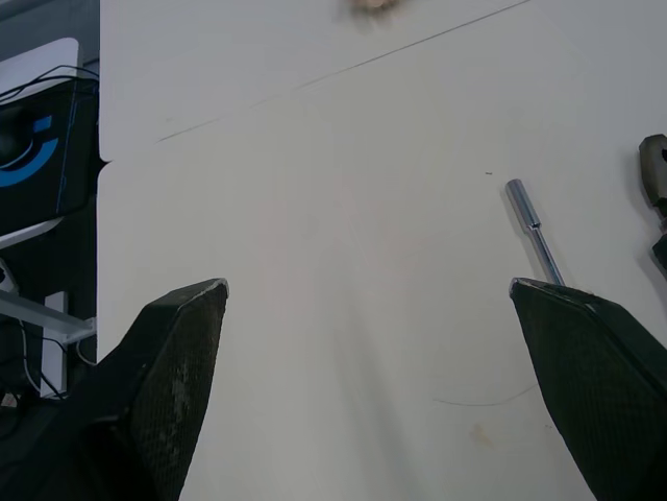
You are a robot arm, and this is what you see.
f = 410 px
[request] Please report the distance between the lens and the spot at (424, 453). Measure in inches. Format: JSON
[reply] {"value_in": 7.9}
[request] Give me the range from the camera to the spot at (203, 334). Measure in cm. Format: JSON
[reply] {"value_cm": 8.5}
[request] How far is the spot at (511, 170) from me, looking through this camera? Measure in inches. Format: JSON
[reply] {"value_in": 10.0}
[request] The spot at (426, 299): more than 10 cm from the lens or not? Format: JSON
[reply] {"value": true}
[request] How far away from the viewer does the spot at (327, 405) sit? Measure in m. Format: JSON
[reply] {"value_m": 0.222}
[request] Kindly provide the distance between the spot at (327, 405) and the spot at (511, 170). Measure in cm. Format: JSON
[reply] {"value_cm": 17.8}
